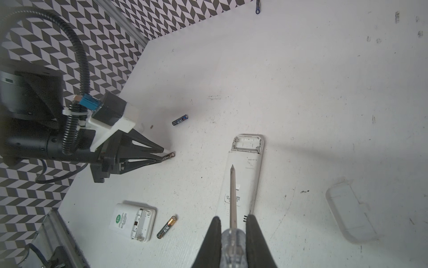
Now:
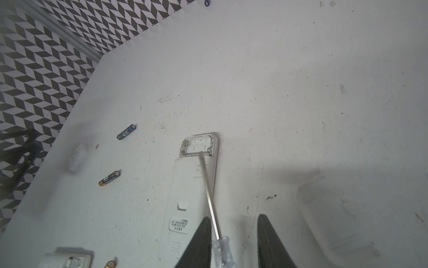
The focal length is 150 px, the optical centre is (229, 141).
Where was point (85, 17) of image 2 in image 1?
[140, 7]
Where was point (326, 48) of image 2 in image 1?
[366, 82]
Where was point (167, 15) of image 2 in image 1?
[215, 13]
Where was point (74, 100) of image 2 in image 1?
[123, 80]
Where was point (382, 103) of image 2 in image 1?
[403, 138]
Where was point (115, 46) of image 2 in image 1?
[161, 34]
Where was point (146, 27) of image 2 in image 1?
[194, 22]
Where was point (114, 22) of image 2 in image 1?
[165, 13]
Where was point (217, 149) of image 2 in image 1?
[263, 149]
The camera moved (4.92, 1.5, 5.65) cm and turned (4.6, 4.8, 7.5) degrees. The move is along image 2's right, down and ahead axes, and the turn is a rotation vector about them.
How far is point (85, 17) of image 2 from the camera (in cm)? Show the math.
In image 1: (140, 7)
Lens distortion: small, but non-square pixels can throw off triangulation
Depth ≈ 49.4 cm
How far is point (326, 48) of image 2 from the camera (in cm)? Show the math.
In image 1: (366, 82)
Lens distortion: small, but non-square pixels can throw off triangulation
Depth ≈ 16.2 cm
